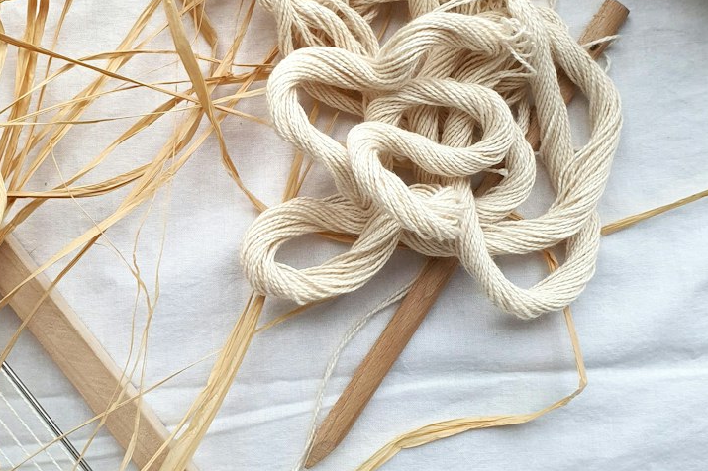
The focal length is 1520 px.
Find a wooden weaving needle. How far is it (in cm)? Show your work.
Location: (432, 282)
Opposite edges: (309, 464), (618, 1)
Apparent span = √((618 - 309)² + (464 - 1)²) = 557 px
Real span ≈ 18.5 cm
Depth = focal length · real span / apparent span = 1520 · 18.5 / 557 = 50.5 cm
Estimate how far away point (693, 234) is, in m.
0.519
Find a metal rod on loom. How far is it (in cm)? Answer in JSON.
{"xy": [78, 460], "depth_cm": 47.9}
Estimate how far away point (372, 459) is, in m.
0.503
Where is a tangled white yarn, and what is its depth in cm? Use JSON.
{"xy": [415, 87], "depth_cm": 49.0}
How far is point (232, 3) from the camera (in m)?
0.519
